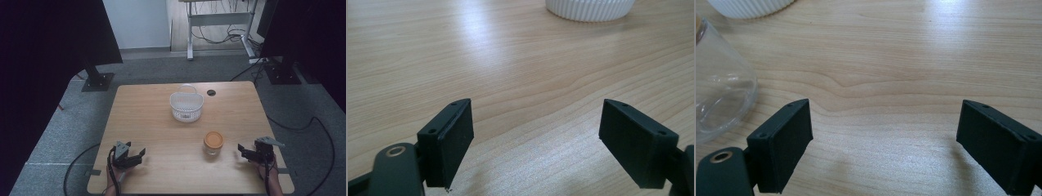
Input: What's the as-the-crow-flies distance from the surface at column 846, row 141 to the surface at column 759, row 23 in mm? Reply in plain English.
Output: I get 227mm.
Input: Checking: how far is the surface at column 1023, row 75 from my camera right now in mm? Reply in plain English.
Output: Around 127mm.
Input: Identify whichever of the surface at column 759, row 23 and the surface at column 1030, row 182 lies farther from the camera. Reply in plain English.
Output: The farther one is the surface at column 759, row 23.
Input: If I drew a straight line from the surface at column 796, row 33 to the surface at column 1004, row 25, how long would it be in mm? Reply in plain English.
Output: roughly 218mm
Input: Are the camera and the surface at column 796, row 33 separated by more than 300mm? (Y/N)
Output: N
